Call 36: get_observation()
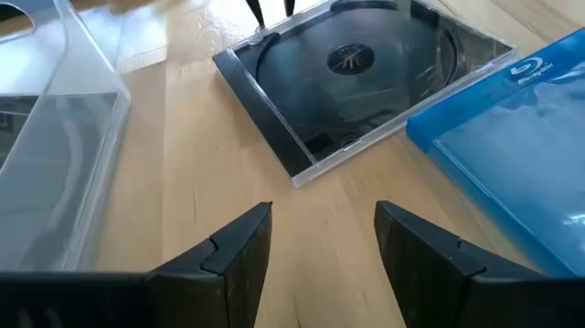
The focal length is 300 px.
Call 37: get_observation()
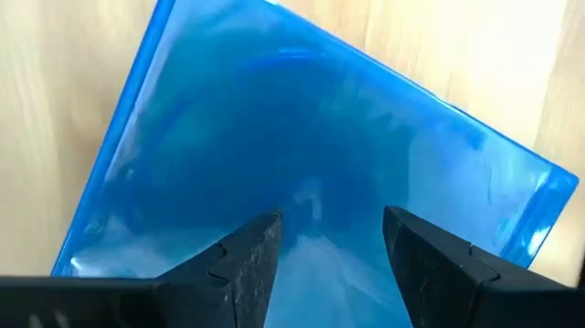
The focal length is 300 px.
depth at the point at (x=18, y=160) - 0.087 m.
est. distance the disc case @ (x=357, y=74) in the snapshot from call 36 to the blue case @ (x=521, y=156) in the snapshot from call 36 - 0.095 m.
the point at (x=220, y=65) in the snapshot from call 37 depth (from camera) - 0.094 m.
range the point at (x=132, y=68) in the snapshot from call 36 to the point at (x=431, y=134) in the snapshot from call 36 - 0.220 m.
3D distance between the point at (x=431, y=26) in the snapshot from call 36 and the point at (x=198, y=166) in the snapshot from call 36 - 0.171 m.
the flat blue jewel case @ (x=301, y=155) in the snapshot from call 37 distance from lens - 0.104 m.
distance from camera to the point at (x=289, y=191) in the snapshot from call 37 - 0.106 m.
